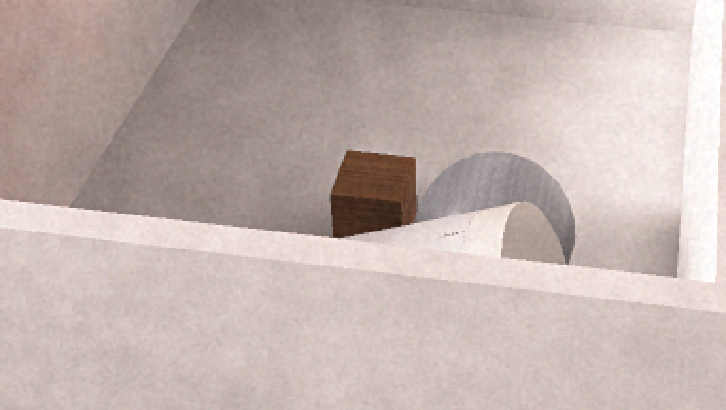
- Is the point at [554, 286] more in the foreground than the cube at [373, 193]?
- yep
- Could you work out the distance between the point at [639, 80] and the cube at [373, 193]?
- The estimated distance from the cube at [373, 193] to the point at [639, 80] is 189mm.
- How far away from the viewer does the point at [335, 305] sit?
- The distance between the lens and the point at [335, 305] is 347mm.
- How far from the point at [634, 97] is the point at [335, 305]?
- A string stretched from the point at [335, 305] to the point at [634, 97] would measure 364mm.
- Is the point at [382, 375] out past 200mm from the camera?
- yep
- From the camera's point of view, which is nearer: the point at [373, 308] or the point at [585, 225]?
- Looking at the point at [373, 308] and the point at [585, 225], what sits nearer the lens is the point at [373, 308].
